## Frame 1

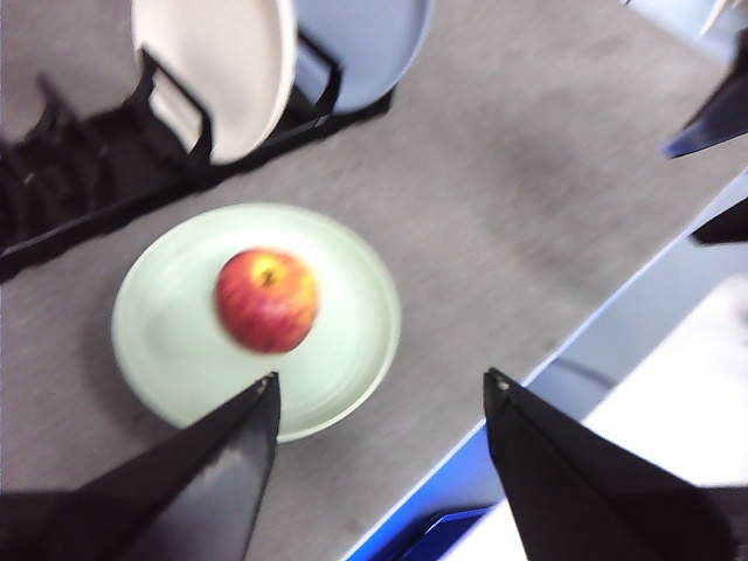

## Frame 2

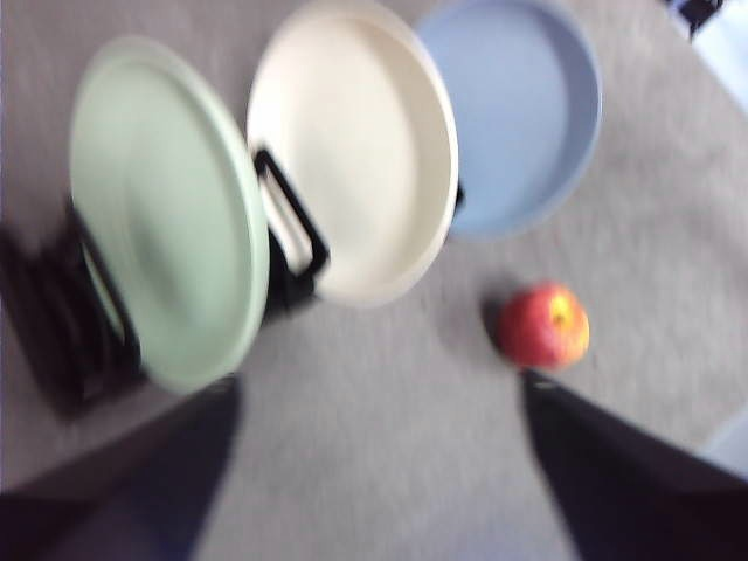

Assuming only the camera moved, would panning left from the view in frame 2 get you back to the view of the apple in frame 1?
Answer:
no
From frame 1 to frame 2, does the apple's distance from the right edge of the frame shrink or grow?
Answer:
shrink
